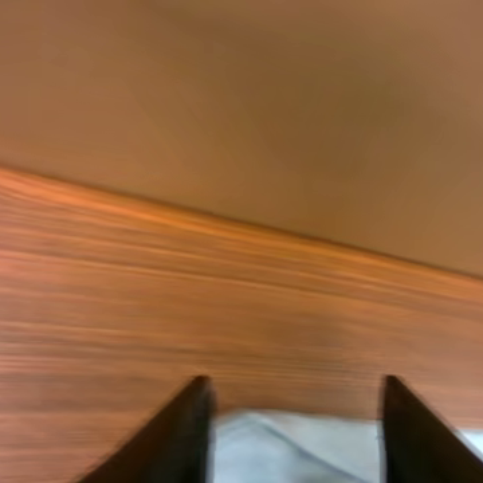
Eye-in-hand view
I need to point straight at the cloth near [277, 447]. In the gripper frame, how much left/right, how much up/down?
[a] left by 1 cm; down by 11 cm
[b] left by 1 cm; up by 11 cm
[a] left by 1 cm; down by 11 cm
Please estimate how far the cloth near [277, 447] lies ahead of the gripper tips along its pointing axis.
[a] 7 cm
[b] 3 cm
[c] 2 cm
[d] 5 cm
[a] 7 cm
